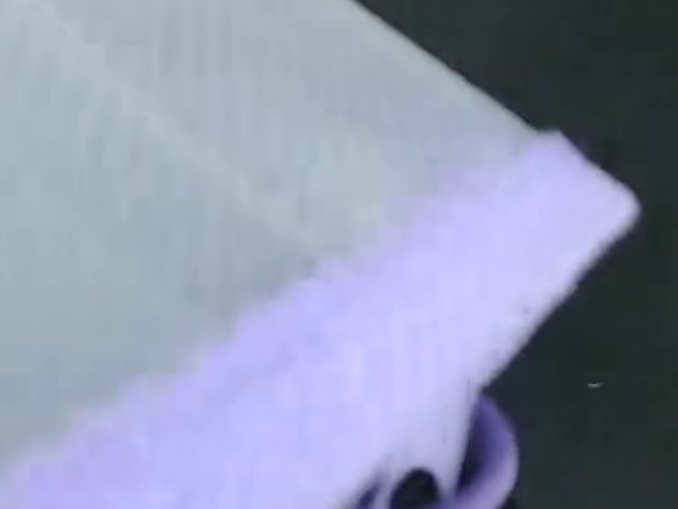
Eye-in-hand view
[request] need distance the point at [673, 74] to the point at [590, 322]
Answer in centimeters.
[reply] Close to 6.7 cm.
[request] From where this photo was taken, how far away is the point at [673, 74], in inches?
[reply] That's 7.8 in.
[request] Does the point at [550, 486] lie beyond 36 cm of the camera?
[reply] No
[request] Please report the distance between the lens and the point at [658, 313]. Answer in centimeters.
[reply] About 22.3 cm.
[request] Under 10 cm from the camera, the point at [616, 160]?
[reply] No
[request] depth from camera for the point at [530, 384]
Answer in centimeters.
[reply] Estimated at 23.2 cm.
